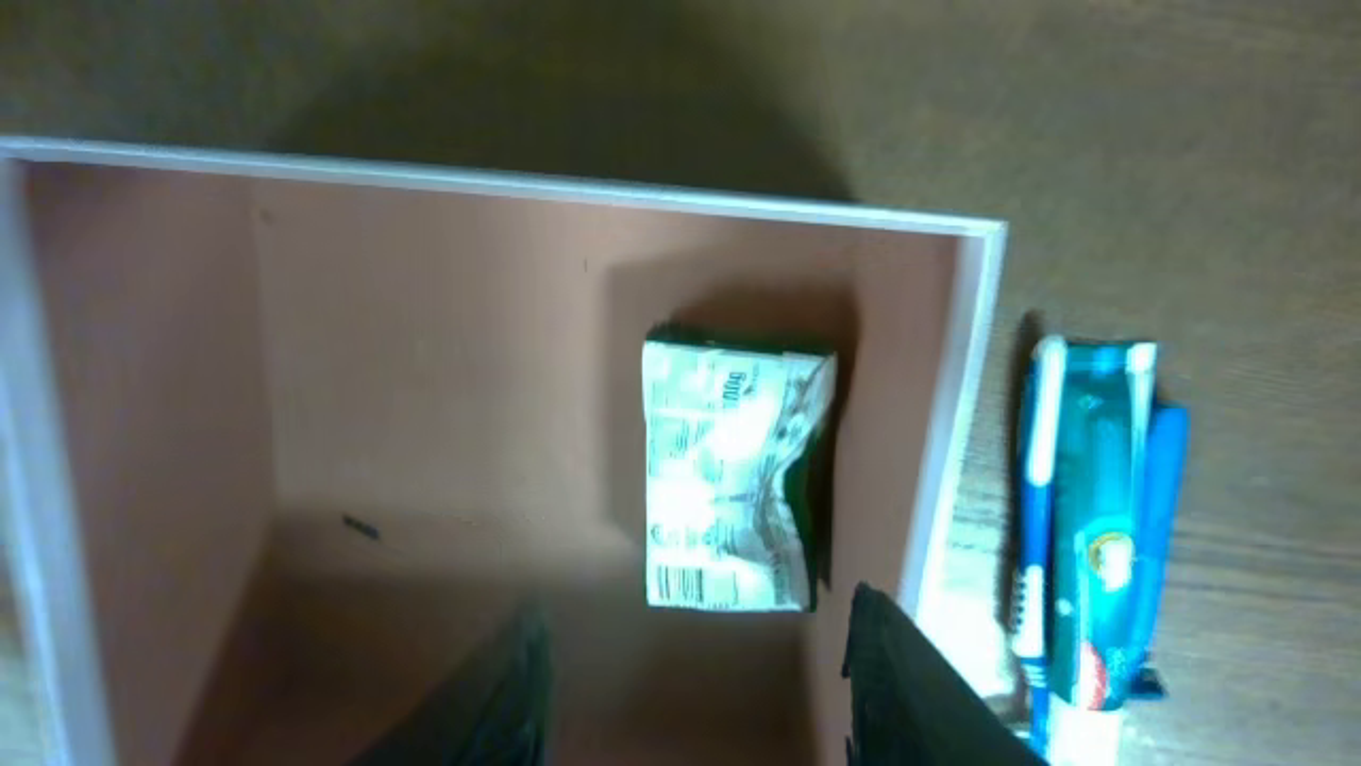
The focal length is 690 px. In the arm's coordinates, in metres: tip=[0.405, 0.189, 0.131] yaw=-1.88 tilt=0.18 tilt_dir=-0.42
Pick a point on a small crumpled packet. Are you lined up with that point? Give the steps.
Small crumpled packet: pixel (730, 473)
Going straight down, the gripper lands at: (669, 407)
Error right in the picture ≈ 0.018 m
Error up in the picture ≈ -0.020 m
Picture right, in the arm's axes = (cos(yaw), sin(yaw)) = (cos(-1.88), sin(-1.88)) = (-0.304, -0.953)
Picture up, in the arm's axes = (-sin(yaw), cos(yaw)) = (0.953, -0.304)
Move = error right × picture right + error up × picture up = 0.018 × (-0.304, -0.953) + (-0.020) × (0.953, -0.304) = (-0.025, -0.011) m
New position = tip + move = (0.405, 0.189) + (-0.025, -0.011) = (0.380, 0.178) m
Length of the move = √((-0.025)² + (-0.011)²) = 0.027 m
Lined up (within 0.02 m)? 0.027 ≥ 0.02, so no
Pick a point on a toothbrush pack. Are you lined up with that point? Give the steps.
Toothbrush pack: pixel (1089, 522)
Going straight down, the gripper lands at: (669, 407)
Error right in the picture ≈ 0.139 m
Error up in the picture ≈ -0.044 m
Picture right, in the arm's axes = (cos(yaw), sin(yaw)) = (cos(-1.88), sin(-1.88)) = (-0.304, -0.953)
Picture up, in the arm's axes = (-sin(yaw), cos(yaw)) = (0.953, -0.304)
Move = error right × picture right + error up × picture up = 0.139 × (-0.304, -0.953) + (-0.044) × (0.953, -0.304) = (-0.084, -0.119) m
New position = tip + move = (0.405, 0.189) + (-0.084, -0.119) = (0.321, 0.070) m
Length of the move = √((-0.084)² + (-0.119)²) = 0.146 m
Lined up (within 0.02 m)? 0.146 ≥ 0.02, so no
